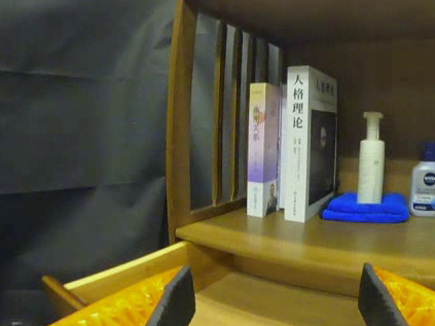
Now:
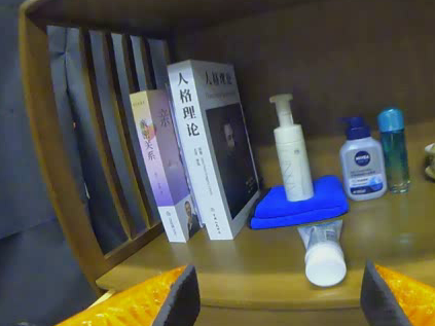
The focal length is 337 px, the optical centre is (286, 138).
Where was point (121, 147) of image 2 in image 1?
[231, 125]
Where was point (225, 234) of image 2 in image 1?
[299, 217]
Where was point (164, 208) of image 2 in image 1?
[253, 183]
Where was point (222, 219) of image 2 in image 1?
[300, 203]
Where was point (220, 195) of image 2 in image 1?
[305, 183]
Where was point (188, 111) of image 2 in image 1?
[297, 107]
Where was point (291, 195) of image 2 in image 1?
[362, 199]
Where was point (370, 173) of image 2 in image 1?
[434, 193]
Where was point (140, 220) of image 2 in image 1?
[229, 190]
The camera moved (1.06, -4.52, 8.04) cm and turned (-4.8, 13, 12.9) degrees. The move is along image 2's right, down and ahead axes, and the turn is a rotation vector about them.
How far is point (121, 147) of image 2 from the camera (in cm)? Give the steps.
Same point in image 1: (231, 125)
Lens distortion: too large to triangulate
Depth ≈ 44.5 cm
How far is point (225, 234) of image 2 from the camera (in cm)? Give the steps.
Same point in image 1: (299, 217)
Lens distortion: too large to triangulate
Depth ≈ 42.2 cm
